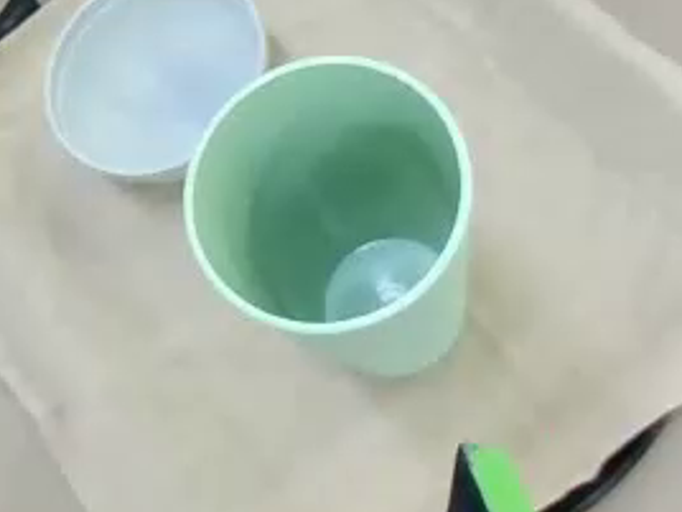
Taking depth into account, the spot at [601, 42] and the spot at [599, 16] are 0.6 inches apart.
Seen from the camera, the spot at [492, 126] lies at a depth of 16.6 inches.
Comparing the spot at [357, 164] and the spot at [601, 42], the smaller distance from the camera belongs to the spot at [357, 164].
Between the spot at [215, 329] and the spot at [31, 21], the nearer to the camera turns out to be the spot at [215, 329].
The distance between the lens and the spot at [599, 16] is 17.3 inches.
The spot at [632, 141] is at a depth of 16.2 inches.
